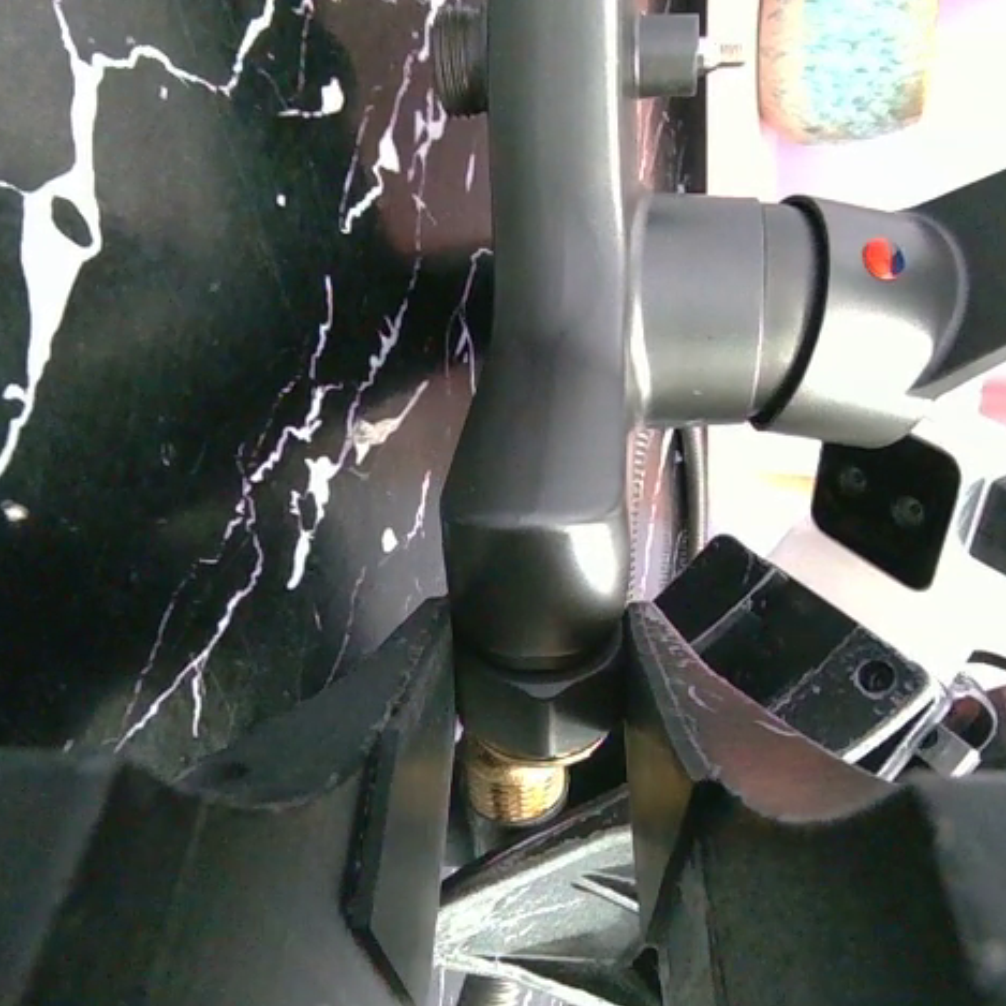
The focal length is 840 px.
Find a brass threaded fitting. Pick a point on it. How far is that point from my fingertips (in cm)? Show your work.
Where the fingertips would meet: at (537, 625), depth ≈ 14.9 cm
Brass threaded fitting: at (513, 792), depth ≈ 16.2 cm
Ahead = object depth − fingertip depth = 16.2 − 14.9 = 1.3 cm
Right of the fingertips ≈ -0.5 cm
Down from the fingertips ≈ 3.4 cm
Total distance = √(ahead² + right² + down²) = √(1.3² + (-0.5)² + 3.4²) = 3.7 cm
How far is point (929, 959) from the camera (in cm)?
3.9
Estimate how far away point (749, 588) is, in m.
0.207
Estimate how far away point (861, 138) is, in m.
0.456
